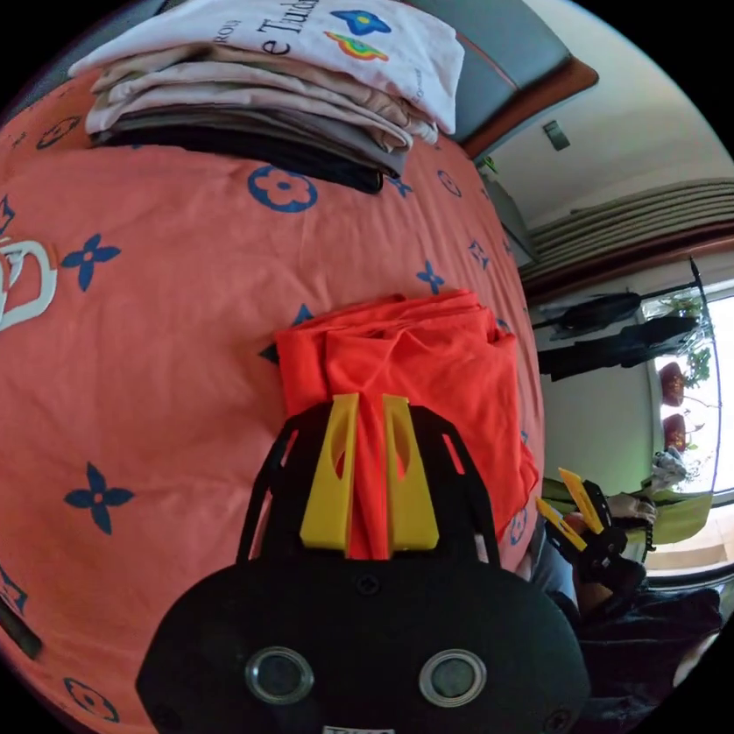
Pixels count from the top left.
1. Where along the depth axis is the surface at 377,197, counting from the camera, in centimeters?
27.7 centimeters
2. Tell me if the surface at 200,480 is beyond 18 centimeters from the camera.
no
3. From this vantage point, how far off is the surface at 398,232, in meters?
0.280 meters
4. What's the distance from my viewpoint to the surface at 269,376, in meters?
0.163 meters
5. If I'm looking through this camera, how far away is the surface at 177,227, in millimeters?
139 millimeters
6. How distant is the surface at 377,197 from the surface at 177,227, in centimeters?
23.3 centimeters
